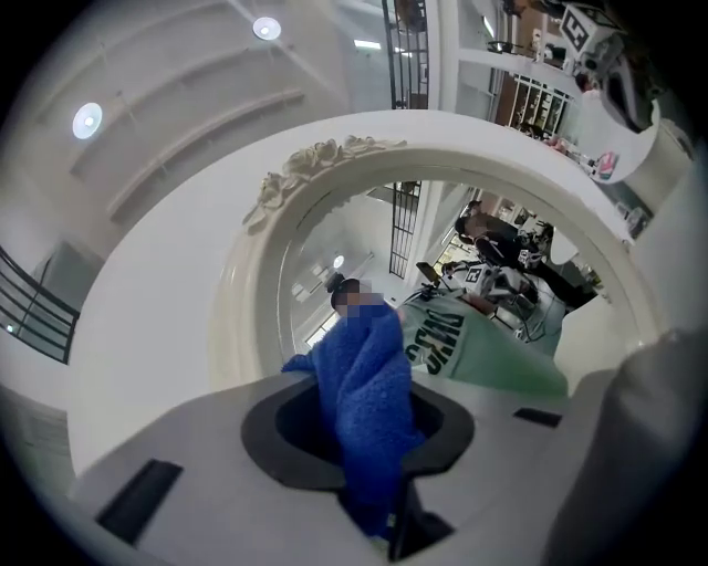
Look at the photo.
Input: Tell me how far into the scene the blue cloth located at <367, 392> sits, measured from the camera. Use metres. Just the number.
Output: 0.066
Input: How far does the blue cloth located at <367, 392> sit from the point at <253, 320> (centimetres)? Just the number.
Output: 9.1
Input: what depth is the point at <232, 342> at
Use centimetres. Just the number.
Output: 9.8
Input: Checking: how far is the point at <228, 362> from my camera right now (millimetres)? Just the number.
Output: 91
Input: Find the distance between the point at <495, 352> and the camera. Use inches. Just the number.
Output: 15.1
